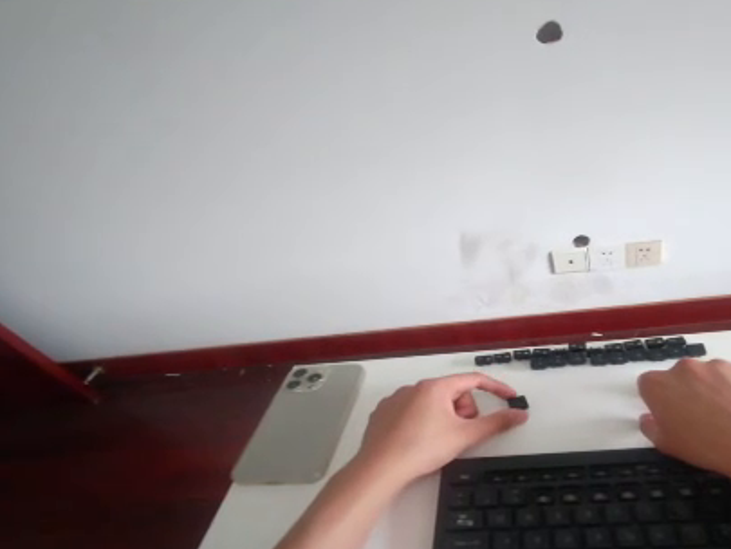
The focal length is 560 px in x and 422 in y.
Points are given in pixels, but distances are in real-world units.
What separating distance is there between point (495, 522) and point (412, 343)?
139.5 cm

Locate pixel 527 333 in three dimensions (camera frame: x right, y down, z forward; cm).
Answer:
(45.9, 21.7, 152.1)

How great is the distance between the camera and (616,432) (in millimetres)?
378

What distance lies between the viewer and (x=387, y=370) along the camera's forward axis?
0.557m

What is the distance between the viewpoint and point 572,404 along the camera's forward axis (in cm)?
42.7

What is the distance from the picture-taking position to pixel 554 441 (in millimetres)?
388

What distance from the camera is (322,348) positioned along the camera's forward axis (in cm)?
191.4

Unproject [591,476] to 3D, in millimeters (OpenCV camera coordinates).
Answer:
(154, 184, 343)

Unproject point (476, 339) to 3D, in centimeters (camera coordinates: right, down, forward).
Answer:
(33.5, 25.5, 163.3)

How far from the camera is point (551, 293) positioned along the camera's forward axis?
1.386m

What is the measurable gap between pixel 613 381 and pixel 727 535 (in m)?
0.188

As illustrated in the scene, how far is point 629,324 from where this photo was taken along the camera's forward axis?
1.399m

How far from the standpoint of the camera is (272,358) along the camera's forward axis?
78.04 inches

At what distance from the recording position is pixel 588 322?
4.668ft
